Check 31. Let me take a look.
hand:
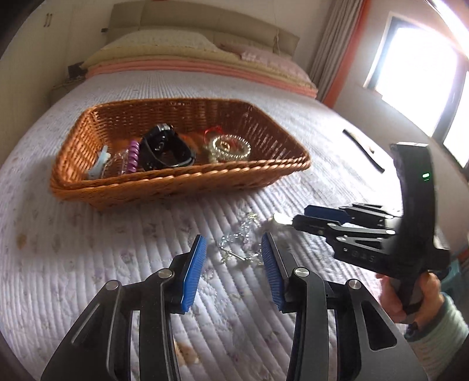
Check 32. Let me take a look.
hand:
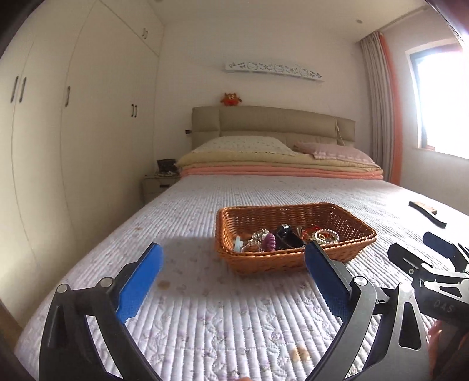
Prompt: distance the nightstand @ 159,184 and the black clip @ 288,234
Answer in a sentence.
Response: Taking depth into account, the nightstand @ 159,184 and the black clip @ 288,234 are 162.8 cm apart.

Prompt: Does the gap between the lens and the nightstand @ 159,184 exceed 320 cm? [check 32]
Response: No.

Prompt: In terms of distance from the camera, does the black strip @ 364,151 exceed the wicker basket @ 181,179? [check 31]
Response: Yes.

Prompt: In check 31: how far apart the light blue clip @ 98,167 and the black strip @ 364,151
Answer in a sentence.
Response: The estimated distance from the black strip @ 364,151 to the light blue clip @ 98,167 is 83.9 cm.

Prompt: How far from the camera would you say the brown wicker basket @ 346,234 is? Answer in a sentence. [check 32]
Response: Along the camera's viewing axis, the brown wicker basket @ 346,234 is 32.6 cm out.

